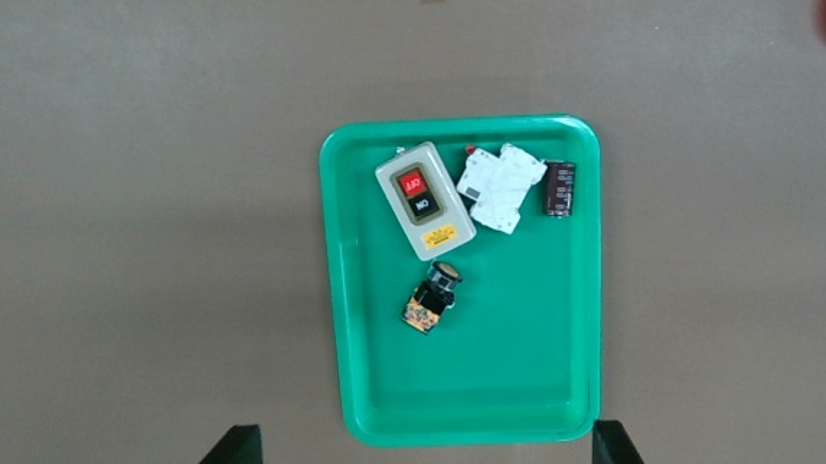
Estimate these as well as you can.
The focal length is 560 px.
The separation between the fingertips and the tray at [505, 371] measures 44 centimeters.
